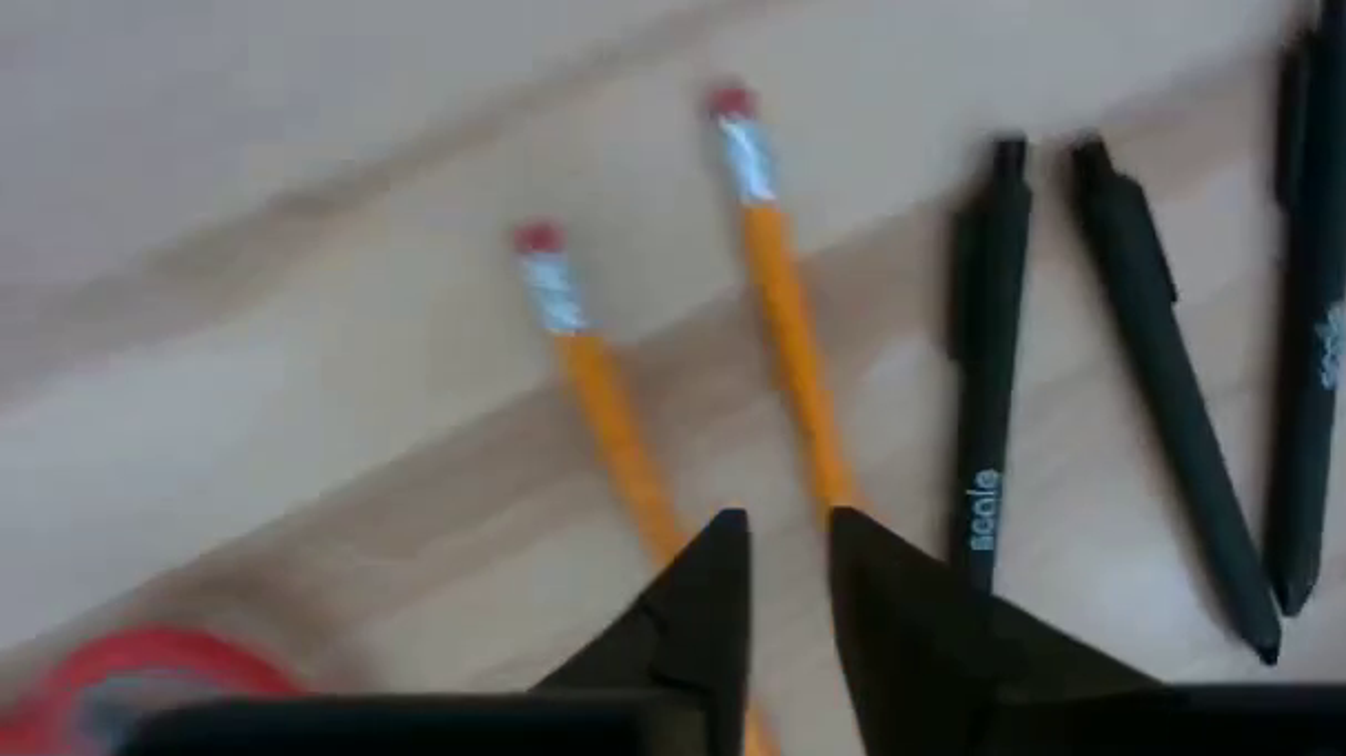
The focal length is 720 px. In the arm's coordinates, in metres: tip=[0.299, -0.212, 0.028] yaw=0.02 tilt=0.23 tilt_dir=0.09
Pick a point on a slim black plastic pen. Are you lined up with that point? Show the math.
Slim black plastic pen: at (992, 222)
Where the gripper would land: (728, 449)
Offset right in the image ≈ 0.050 m
Offset up in the image ≈ 0.042 m
Image right, in the arm's axes = (cos(yaw), sin(yaw)) = (cos(0.02), sin(0.02)) = (1.000, 0.020)
Image up, in the arm's axes = (-sin(yaw), cos(yaw)) = (-0.020, 1.000)
Move = offset right × image right + offset up × image up = 0.050 × (1.000, 0.020) + 0.042 × (-0.020, 1.000) = (0.049, 0.043) m
Goal = tip + move = (0.299, -0.212) + (0.049, 0.043) = (0.348, -0.169) m
Distance to move = √(0.049² + 0.043²) = 0.065 m
Lined up (within 0.02 m)? 0.065 ≥ 0.02, so no
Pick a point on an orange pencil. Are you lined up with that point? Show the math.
Orange pencil: at (584, 353)
Where the gripper would land: (728, 449)
Offset right in the image ≈ -0.027 m
Offset up in the image ≈ 0.021 m
Image right, in the arm's axes = (cos(yaw), sin(yaw)) = (cos(0.02), sin(0.02)) = (1.000, 0.020)
Image up, in the arm's axes = (-sin(yaw), cos(yaw)) = (-0.020, 1.000)
Move = offset right × image right + offset up × image up = -0.027 × (1.000, 0.020) + 0.021 × (-0.020, 1.000) = (-0.027, 0.020) m
Goal = tip + move = (0.299, -0.212) + (-0.027, 0.020) = (0.272, -0.192) m
Distance to move = √((-0.027)² + 0.020²) = 0.034 m
Lined up (within 0.02 m)? 0.034 ≥ 0.02, so no
